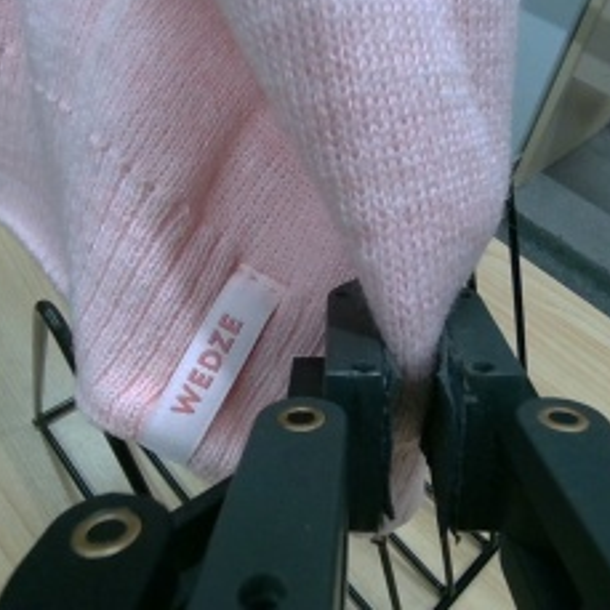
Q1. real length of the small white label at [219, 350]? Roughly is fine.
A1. Based on the photo, the length of the small white label at [219, 350] is estimated at 5 centimeters.

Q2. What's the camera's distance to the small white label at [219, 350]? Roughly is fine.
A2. Along the camera's viewing axis, the small white label at [219, 350] is 13 centimeters out.

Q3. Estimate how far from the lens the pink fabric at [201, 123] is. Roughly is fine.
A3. The distance between the camera and the pink fabric at [201, 123] comes out to 11 centimeters.

